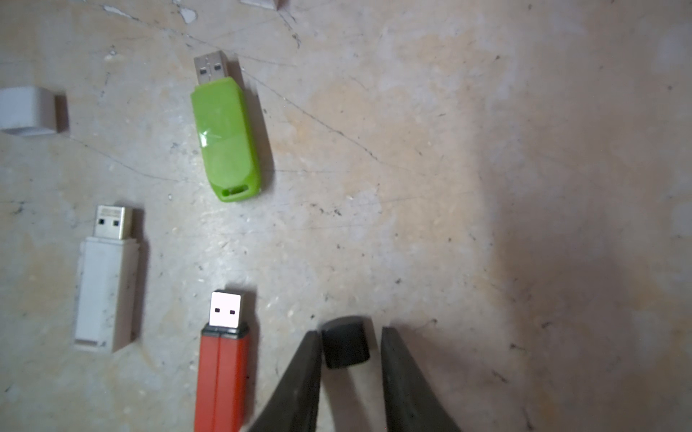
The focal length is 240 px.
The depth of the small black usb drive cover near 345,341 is 3.7 inches.
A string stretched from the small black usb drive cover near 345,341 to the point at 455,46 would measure 4.8 inches.
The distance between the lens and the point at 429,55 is 4.0 inches.
